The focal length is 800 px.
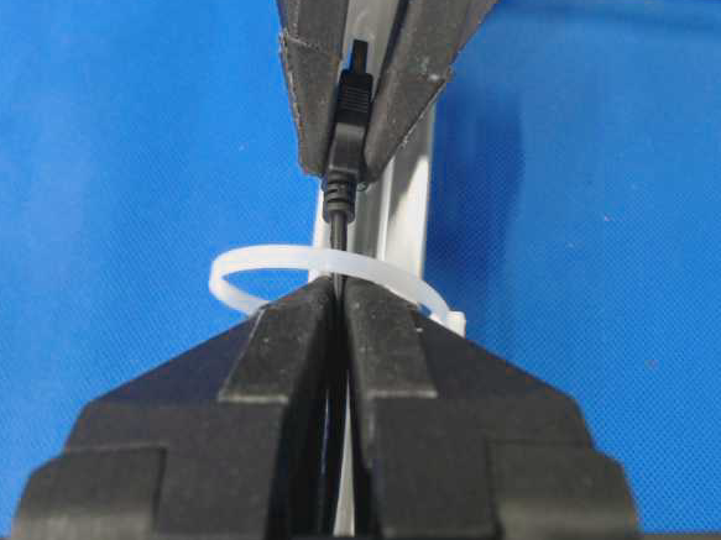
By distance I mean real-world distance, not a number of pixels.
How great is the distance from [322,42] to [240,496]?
11.0 centimetres

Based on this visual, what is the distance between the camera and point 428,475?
0.249 feet

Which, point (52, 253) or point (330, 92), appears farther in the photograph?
point (52, 253)

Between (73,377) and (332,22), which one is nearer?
(332,22)

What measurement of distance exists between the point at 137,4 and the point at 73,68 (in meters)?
0.03

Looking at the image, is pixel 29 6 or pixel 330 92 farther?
pixel 29 6

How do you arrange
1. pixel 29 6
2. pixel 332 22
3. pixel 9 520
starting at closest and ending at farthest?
pixel 332 22 < pixel 9 520 < pixel 29 6

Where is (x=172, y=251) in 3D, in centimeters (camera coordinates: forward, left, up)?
(23.8, 5.6, 0.6)

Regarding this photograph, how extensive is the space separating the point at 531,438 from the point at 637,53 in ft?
0.74

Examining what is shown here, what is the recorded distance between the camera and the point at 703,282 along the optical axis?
244 millimetres

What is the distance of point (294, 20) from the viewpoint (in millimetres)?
157

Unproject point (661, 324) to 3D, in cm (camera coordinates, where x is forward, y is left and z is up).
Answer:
(23.8, -8.8, -1.6)

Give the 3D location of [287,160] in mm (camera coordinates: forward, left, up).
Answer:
(253, 23, 35)

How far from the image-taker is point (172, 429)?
8.0 cm

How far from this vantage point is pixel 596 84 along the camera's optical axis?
269 millimetres

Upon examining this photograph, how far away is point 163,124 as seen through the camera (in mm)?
255

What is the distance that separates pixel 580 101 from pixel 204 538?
9.06 inches

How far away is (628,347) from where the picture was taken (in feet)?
0.77

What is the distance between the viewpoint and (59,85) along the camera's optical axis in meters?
0.26

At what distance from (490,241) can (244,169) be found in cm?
7.9

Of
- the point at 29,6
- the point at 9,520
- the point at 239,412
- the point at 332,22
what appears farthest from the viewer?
the point at 29,6

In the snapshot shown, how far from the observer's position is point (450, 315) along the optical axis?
193 mm

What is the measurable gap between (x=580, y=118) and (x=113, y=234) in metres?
0.15
